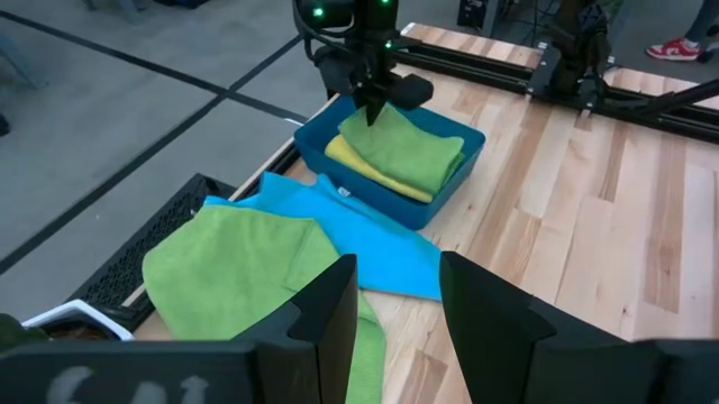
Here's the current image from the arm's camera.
The distance separating the light blue towel at pixel (398,257) from the fingertips is 39 cm.
